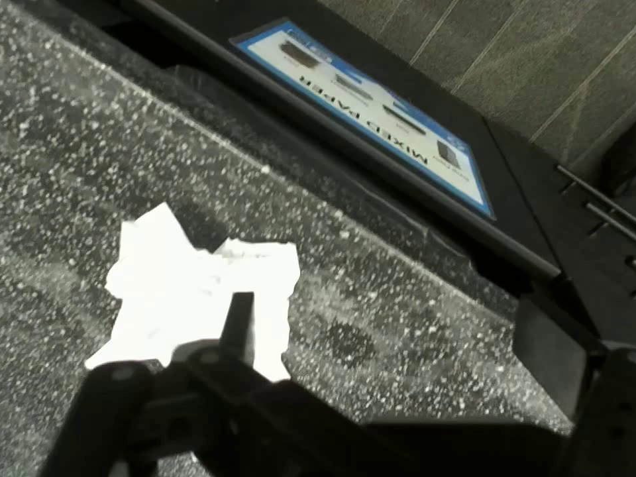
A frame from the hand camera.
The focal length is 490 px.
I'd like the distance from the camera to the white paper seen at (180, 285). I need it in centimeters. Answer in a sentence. Looking through the camera, the white paper seen at (180, 285) is about 30 cm away.
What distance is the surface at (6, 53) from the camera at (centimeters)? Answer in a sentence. Seen from the camera, the surface at (6, 53) lies at a depth of 24 cm.
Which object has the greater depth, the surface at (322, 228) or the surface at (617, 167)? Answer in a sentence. Of the surface at (322, 228) and the surface at (617, 167), the more remote from the camera is the surface at (617, 167).
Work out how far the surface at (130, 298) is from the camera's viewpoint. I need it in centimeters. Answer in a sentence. The camera depth at the surface at (130, 298) is 31 cm.
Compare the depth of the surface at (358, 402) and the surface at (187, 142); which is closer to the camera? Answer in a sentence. Between the surface at (358, 402) and the surface at (187, 142), the one closer to the camera is the surface at (187, 142).
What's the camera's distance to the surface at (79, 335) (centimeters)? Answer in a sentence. The distance from the camera to the surface at (79, 335) is 34 cm.
